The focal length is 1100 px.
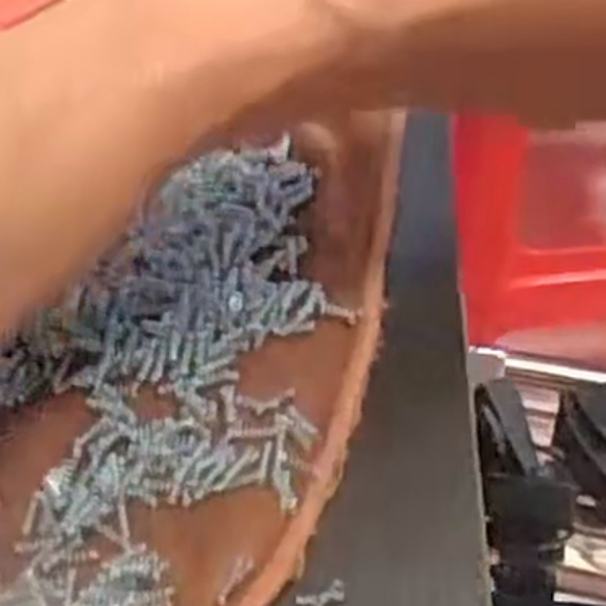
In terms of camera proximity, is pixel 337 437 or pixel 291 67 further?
pixel 337 437

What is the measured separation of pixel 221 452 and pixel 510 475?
49.8cm

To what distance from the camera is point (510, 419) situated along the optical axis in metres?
0.771

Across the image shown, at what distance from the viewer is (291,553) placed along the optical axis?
10.22 inches

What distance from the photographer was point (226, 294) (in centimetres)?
30.6

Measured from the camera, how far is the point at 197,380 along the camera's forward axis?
11.44 inches

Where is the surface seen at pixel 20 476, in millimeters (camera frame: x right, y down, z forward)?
(-71, 44, 273)

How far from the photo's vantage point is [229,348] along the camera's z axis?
29.7 cm

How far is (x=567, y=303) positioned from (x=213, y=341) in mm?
870

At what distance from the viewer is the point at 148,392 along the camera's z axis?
0.950 feet

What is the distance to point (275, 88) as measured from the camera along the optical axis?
9.52 inches

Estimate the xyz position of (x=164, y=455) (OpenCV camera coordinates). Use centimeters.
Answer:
(-3.5, 3.9, 27.7)

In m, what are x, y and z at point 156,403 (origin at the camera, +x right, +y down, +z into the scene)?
(-0.038, 0.026, 0.287)

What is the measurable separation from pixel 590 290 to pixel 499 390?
1.213 feet

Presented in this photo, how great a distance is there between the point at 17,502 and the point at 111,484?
0.078ft

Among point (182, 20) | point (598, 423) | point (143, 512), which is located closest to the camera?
point (182, 20)

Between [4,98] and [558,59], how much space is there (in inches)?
5.19

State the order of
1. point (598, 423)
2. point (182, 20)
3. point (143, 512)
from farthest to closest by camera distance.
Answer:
point (598, 423), point (143, 512), point (182, 20)

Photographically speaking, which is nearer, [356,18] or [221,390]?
[356,18]

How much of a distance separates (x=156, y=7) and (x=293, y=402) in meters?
0.105

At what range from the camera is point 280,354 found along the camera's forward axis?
0.298 metres

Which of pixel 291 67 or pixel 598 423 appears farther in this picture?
pixel 598 423

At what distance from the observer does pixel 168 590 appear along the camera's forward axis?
0.830 feet
